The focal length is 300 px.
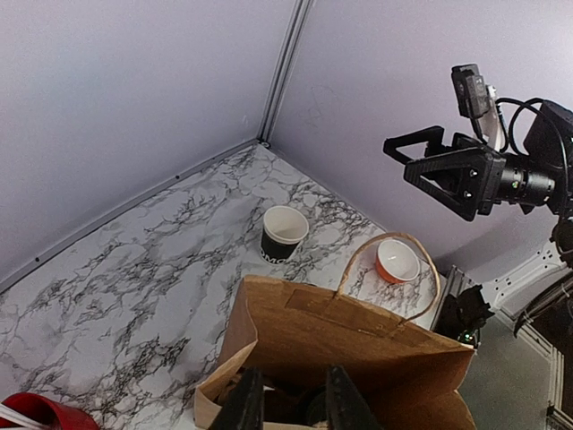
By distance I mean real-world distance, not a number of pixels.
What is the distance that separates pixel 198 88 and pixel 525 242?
905 millimetres

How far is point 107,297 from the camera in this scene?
48.4 cm

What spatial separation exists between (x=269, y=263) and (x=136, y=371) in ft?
1.141

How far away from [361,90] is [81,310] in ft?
2.651

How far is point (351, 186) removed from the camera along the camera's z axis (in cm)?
90.2

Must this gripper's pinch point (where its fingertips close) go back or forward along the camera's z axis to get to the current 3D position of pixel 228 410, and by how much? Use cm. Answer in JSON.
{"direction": "back", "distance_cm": 2.6}

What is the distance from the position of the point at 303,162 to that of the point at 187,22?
0.577 metres

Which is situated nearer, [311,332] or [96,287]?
[311,332]

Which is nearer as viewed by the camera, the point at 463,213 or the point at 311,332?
the point at 463,213

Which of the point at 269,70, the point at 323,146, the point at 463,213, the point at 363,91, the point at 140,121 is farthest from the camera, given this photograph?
the point at 323,146

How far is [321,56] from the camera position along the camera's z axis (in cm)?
73.8

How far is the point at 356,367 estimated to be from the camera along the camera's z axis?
35.9 centimetres

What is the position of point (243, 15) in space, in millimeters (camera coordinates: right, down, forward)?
(-109, -465, 574)

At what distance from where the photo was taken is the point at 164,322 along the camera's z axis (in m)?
0.493

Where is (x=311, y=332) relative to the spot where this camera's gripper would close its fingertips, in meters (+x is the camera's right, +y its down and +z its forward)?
(0.021, 0.074, 0.236)

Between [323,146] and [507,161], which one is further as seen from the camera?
[323,146]

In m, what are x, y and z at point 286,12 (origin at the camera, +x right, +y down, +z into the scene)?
(-0.013, -0.547, 0.669)

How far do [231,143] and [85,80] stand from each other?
52.1 cm

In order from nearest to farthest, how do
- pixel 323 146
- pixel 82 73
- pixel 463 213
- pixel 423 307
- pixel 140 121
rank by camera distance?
1. pixel 463 213
2. pixel 82 73
3. pixel 140 121
4. pixel 423 307
5. pixel 323 146

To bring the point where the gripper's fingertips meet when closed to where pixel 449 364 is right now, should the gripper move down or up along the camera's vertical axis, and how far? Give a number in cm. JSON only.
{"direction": "down", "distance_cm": 10.3}

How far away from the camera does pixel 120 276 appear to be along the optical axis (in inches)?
20.52

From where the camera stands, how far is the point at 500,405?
0.528 m

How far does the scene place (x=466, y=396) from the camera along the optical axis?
53.3cm

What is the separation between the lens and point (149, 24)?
41.6cm

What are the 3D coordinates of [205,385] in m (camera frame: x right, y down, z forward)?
(-0.062, 0.117, 0.188)

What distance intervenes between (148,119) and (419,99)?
623 millimetres

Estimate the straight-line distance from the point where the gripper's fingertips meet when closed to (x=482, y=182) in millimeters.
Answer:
236
